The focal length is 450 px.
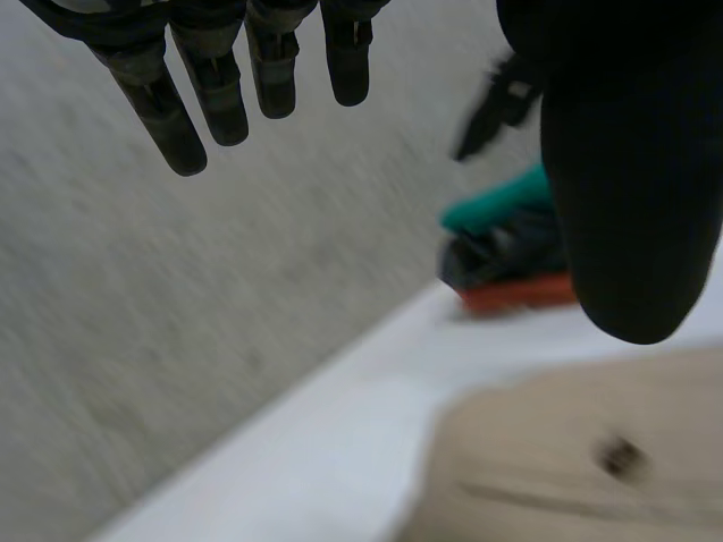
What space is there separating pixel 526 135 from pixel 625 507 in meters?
1.131

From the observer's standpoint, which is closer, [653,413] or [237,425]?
[653,413]

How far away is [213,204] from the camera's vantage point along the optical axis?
64.2cm

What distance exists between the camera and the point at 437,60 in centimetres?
101.6

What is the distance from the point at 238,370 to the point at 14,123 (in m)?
0.402

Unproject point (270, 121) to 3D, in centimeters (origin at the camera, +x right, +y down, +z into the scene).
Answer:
(-14.7, -24.1, 72.1)

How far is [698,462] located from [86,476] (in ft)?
1.886

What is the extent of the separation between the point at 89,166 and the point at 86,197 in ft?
0.136

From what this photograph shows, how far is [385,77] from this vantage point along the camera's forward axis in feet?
2.960

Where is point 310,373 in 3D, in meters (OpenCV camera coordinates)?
(-0.080, 0.160, 0.694)

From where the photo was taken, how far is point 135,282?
563 mm

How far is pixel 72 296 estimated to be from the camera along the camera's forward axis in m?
0.520

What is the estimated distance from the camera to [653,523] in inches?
8.60

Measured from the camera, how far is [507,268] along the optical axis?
521 mm

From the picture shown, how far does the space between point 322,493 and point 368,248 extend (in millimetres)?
492

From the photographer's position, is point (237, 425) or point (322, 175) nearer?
point (237, 425)

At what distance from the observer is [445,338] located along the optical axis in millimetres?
581

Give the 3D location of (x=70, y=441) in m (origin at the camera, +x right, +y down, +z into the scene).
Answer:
(-0.327, 0.192, 0.496)

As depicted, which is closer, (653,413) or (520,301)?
(653,413)

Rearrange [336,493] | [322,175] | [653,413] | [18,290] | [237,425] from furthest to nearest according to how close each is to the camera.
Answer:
[322,175], [237,425], [18,290], [336,493], [653,413]

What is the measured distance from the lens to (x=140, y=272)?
56.9cm

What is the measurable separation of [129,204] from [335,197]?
0.328 meters

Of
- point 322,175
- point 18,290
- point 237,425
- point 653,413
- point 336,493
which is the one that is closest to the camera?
point 653,413
